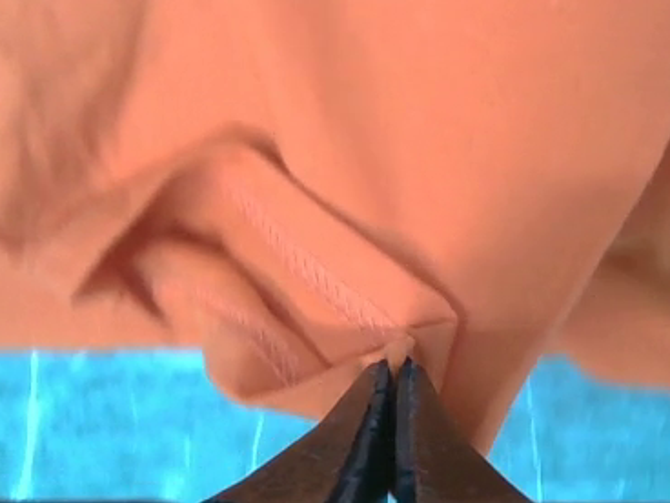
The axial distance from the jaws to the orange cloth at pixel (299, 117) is 5.9 cm.
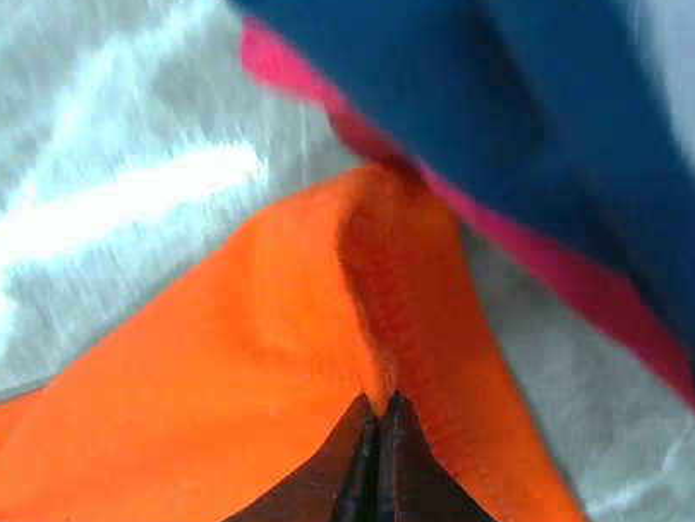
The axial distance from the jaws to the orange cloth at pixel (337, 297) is 2.9 cm.
